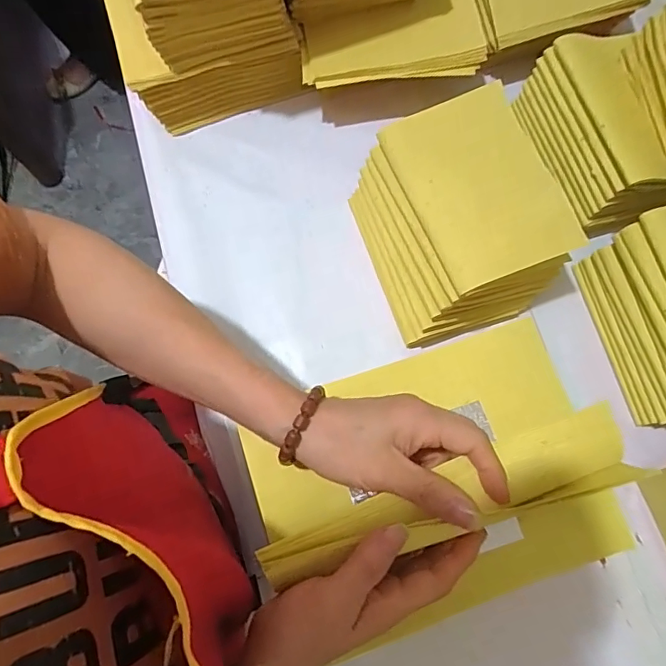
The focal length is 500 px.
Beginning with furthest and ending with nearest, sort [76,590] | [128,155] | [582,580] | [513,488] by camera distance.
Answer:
[128,155] → [582,580] → [513,488] → [76,590]

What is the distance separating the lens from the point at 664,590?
41.4cm

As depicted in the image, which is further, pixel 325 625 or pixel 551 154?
pixel 551 154

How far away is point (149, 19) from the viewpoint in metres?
0.406

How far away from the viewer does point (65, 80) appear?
1618mm

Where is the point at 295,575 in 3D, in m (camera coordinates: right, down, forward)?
(-0.021, 0.133, 0.274)

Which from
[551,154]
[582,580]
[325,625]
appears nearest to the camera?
[325,625]

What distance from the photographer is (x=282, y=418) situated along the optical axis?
0.284 meters

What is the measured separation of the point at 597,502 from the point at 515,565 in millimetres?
71

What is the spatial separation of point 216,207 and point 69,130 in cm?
146.0

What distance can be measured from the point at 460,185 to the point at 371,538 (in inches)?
11.02

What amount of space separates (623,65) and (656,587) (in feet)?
1.496

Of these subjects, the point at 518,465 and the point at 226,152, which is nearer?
the point at 518,465

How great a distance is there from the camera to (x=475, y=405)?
0.352 m

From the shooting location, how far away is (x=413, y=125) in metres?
0.422

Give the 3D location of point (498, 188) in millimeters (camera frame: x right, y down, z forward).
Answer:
(130, -113, 392)

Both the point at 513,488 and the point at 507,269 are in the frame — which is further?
the point at 507,269

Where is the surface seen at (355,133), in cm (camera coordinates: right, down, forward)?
(2.4, -21.2, 53.3)

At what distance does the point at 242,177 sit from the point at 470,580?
0.416 meters

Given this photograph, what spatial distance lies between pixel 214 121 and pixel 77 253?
29.8cm

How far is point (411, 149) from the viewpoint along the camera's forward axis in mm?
419

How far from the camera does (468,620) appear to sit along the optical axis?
1.409 feet

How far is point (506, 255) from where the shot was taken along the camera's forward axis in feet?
1.229
